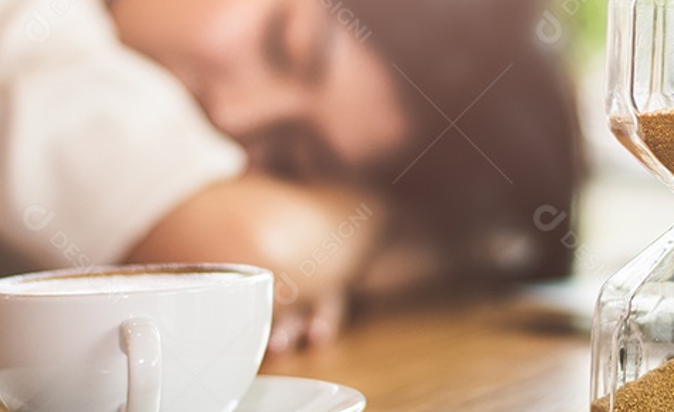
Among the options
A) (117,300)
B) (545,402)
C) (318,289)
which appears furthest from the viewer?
(318,289)

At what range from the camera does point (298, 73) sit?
4.52 feet

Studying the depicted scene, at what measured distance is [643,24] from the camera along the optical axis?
2.36 feet

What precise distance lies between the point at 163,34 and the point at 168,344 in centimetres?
78

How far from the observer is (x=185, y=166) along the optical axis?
1.17 m

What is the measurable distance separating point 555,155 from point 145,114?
573 millimetres

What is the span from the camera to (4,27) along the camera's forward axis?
3.92ft

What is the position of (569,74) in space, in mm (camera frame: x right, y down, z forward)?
(270, -152, 1626)

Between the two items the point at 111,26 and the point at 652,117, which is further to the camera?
the point at 111,26

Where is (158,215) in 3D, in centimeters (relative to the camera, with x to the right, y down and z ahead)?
(-15, 1, 118)

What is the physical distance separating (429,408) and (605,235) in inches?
40.5

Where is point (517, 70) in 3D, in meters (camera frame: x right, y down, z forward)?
(0.20, -0.15, 1.58)

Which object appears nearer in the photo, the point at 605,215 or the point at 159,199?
the point at 159,199

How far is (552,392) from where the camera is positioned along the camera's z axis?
88cm

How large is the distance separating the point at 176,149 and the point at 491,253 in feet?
1.55

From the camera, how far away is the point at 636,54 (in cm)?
72

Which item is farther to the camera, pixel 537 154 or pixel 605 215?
pixel 605 215

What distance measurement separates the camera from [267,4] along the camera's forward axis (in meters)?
1.35

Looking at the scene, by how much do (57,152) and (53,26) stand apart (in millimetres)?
115

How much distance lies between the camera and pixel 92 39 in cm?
119

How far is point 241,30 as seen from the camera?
4.50 ft

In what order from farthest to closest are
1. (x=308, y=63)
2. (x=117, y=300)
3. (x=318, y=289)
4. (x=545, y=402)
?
(x=308, y=63), (x=318, y=289), (x=545, y=402), (x=117, y=300)

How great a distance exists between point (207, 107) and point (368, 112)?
0.17 metres
